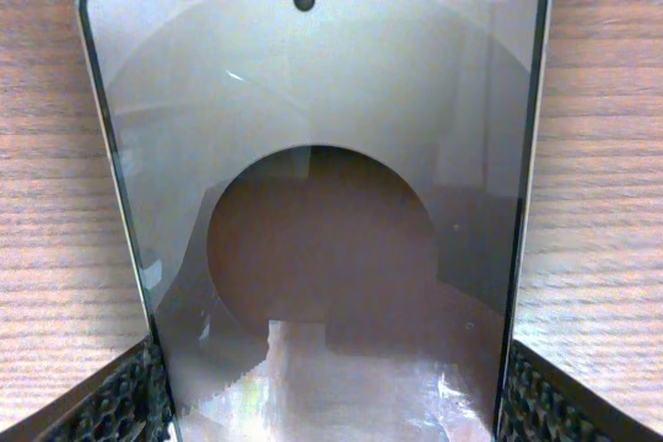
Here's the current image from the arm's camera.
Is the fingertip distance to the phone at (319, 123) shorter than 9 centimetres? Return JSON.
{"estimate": true}

